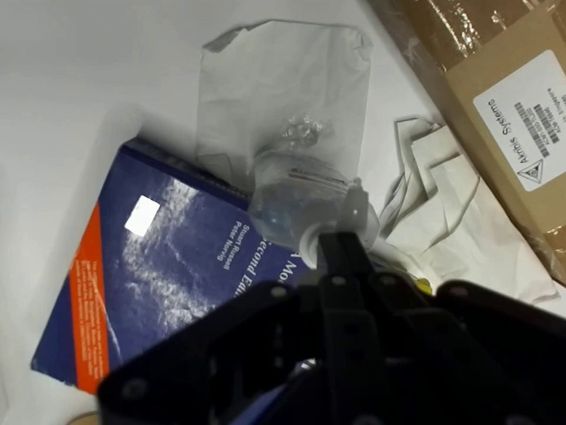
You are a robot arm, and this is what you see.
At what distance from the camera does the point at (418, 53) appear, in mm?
Depth: 290 mm.
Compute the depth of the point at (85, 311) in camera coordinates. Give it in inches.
12 in from the camera.
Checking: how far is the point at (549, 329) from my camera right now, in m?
That's 0.11 m.
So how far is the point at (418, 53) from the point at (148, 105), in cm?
It's about 19 cm.
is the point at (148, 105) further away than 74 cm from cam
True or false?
False
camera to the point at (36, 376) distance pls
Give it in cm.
I'd estimate 36 cm.
